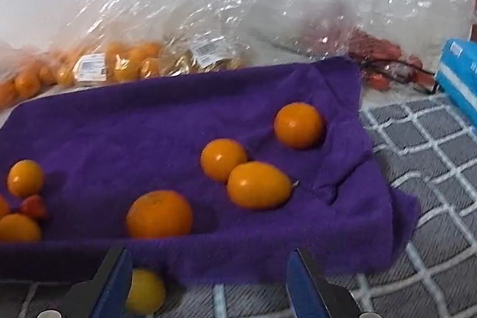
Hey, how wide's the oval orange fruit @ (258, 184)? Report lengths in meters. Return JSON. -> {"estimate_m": 0.042}
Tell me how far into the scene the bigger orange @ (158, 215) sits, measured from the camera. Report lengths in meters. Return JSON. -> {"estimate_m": 0.197}
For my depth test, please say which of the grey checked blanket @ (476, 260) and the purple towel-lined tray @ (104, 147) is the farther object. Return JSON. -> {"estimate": "purple towel-lined tray"}
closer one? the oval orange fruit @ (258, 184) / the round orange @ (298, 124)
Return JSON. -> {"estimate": "oval orange fruit"}
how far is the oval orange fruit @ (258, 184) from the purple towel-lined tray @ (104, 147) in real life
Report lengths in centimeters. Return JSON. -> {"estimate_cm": 16.4}
